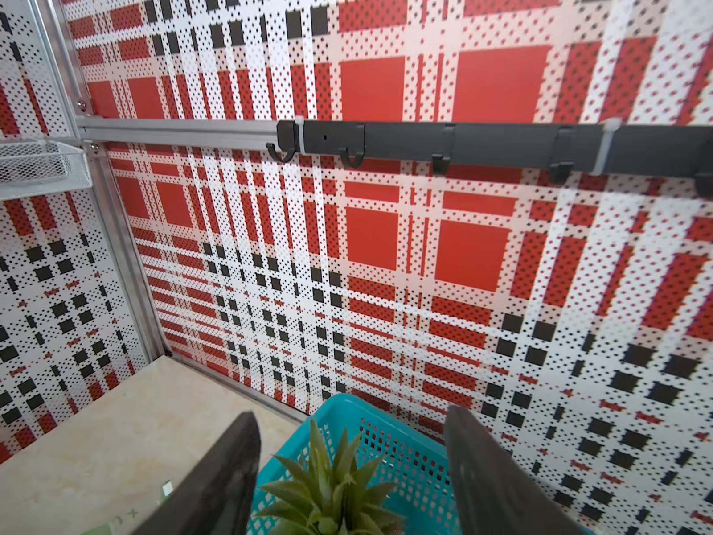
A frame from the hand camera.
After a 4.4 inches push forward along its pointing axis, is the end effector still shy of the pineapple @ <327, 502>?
no

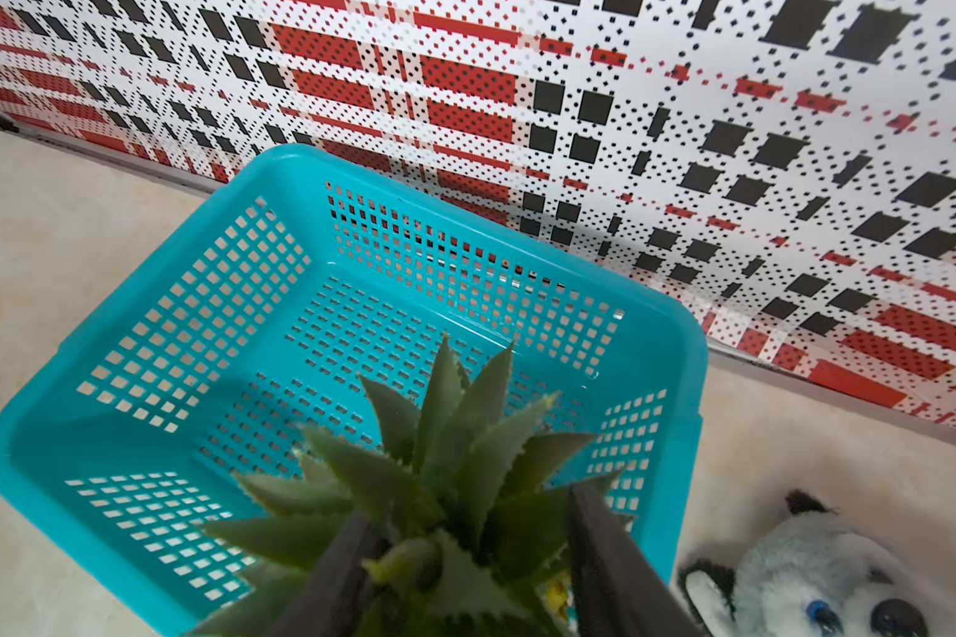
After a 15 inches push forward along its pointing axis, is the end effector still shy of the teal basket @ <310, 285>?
no

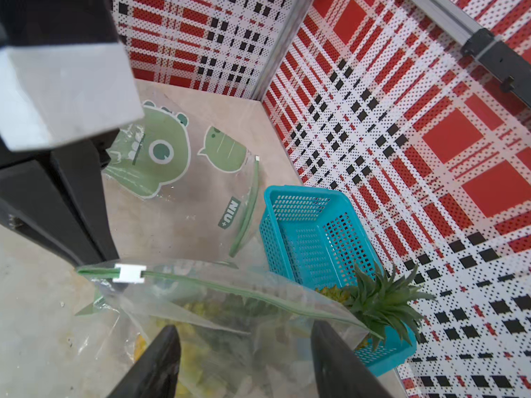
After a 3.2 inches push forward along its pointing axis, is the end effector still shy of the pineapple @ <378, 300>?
yes

